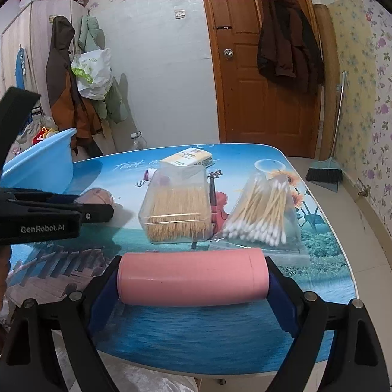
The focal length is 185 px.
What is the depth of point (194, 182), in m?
0.18
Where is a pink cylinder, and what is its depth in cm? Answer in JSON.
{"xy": [192, 279], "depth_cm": 9.3}
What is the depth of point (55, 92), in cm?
68.0
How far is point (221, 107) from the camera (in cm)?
130.0
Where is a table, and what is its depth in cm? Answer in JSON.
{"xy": [222, 332], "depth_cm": 9.4}
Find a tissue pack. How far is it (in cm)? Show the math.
Pixel: (185, 158)
Edges: (168, 156), (212, 158)
Size in pixels = √((212 - 168)² + (158 - 156)²) = 44 px
Actual size ≈ 6.4 cm
Distance = focal length · actual size / size in pixels = 185 · 6.4 / 44 = 26.9 cm
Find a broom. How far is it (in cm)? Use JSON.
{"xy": [324, 174], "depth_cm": 106.2}
